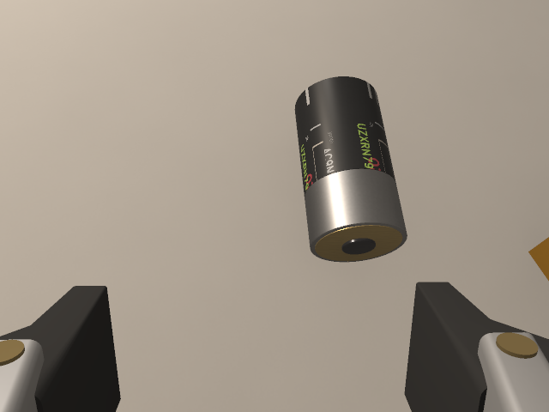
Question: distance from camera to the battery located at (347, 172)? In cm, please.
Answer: Approximately 16.1 centimetres.

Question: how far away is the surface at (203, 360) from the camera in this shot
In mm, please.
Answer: Approximately 160 millimetres.

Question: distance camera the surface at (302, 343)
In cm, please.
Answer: Approximately 16.5 centimetres.

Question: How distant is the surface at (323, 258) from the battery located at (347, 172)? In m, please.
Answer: Approximately 0.034 metres.

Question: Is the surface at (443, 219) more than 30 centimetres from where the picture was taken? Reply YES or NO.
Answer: NO.

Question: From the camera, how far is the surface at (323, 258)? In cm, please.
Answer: Approximately 17.6 centimetres.

